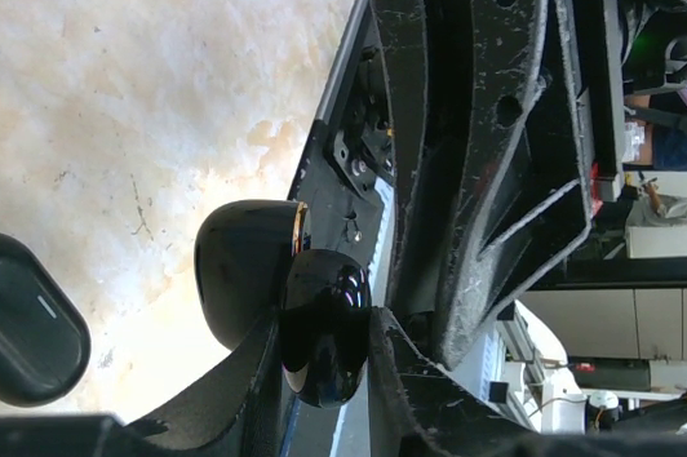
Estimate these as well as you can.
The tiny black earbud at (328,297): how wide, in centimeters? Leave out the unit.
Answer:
2.1
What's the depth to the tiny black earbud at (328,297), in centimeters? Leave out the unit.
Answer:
12.7
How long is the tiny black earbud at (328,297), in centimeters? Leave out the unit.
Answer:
3.9
